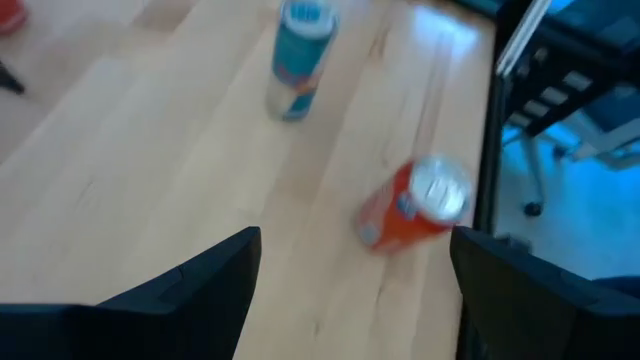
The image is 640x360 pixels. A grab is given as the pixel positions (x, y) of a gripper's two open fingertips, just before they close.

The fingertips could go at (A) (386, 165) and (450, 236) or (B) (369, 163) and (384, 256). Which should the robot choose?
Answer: A

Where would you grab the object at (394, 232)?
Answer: [[389, 161], [447, 245]]

